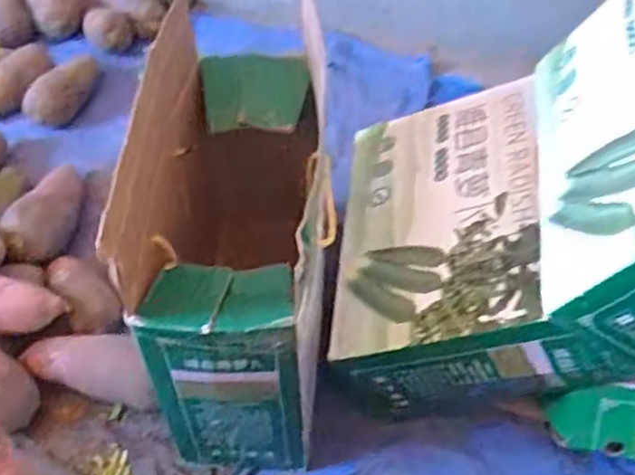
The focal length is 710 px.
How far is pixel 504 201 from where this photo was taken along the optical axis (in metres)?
0.711

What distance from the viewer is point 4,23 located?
1.204m

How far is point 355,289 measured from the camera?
2.407ft

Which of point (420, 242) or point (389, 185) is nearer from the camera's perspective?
point (420, 242)

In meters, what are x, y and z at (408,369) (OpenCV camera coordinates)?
(0.086, 0.126, 0.683)

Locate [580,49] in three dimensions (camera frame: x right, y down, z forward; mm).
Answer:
(247, -177, 675)

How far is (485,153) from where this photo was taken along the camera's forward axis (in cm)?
77.2

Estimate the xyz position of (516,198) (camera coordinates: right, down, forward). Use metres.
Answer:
(0.196, -0.038, 0.707)

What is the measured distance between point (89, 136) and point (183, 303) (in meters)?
0.585

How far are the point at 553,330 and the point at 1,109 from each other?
907mm

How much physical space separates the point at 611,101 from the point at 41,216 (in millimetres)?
671

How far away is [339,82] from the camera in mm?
1156

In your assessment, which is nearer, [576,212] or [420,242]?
[576,212]

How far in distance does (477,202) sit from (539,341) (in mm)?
171

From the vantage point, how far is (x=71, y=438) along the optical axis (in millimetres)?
769

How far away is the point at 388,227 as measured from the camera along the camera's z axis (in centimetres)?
76.6

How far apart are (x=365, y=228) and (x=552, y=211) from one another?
0.771ft

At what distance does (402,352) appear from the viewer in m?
0.668

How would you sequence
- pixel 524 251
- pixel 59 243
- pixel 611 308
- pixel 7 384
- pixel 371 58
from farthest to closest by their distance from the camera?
pixel 371 58 > pixel 59 243 > pixel 7 384 > pixel 524 251 > pixel 611 308

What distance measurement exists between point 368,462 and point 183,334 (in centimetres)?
29.3

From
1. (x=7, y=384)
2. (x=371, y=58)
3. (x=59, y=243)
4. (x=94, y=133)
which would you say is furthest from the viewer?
(x=371, y=58)

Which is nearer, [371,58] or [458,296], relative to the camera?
[458,296]

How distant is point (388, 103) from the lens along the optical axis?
1107mm
